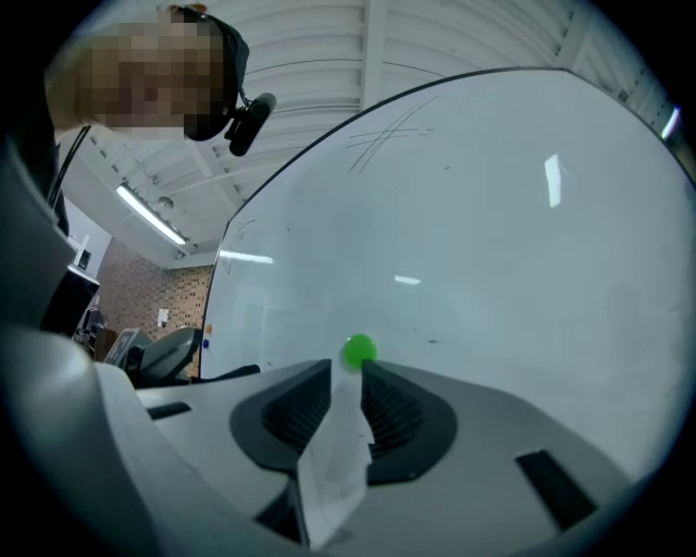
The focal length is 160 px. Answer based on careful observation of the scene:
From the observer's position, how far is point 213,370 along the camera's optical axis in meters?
0.309

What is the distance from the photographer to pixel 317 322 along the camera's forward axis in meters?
0.179

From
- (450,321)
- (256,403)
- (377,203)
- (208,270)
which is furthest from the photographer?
(208,270)

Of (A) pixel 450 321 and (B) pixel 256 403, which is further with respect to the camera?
(A) pixel 450 321

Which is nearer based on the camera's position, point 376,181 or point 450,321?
point 450,321

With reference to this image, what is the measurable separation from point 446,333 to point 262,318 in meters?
0.247

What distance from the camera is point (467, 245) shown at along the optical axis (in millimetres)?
120

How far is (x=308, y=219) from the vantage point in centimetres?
24.9

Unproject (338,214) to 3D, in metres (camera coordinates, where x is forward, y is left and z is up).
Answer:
(0.214, 0.013, 0.084)

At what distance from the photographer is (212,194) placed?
161.5cm

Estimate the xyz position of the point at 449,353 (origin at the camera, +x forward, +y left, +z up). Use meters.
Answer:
(0.106, -0.076, -0.057)

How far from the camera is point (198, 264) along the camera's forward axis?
2346mm

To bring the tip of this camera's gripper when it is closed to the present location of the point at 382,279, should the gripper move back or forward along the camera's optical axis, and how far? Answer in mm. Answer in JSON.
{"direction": "forward", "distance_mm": 47}

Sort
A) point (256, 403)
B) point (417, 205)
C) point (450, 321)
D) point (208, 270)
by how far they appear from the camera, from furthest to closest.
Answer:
point (208, 270)
point (417, 205)
point (450, 321)
point (256, 403)

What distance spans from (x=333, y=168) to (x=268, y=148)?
1665 mm

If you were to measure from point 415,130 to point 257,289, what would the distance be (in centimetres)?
37.1

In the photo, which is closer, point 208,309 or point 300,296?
point 300,296

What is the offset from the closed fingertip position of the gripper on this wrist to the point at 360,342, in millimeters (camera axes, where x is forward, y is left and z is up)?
(37, -18, -6)

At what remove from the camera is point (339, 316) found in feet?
0.546

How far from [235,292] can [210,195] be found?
7.442 ft

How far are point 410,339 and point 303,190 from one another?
0.304 metres

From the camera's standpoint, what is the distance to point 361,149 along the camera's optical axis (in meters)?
0.238

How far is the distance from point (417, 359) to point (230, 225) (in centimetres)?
72.0

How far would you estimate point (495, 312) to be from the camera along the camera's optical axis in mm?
96

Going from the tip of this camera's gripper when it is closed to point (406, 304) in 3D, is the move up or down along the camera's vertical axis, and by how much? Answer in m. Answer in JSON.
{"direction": "up", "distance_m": 0.030}

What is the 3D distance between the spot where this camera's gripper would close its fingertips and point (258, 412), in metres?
0.064

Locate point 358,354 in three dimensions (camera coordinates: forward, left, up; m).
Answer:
(0.140, -0.009, -0.069)
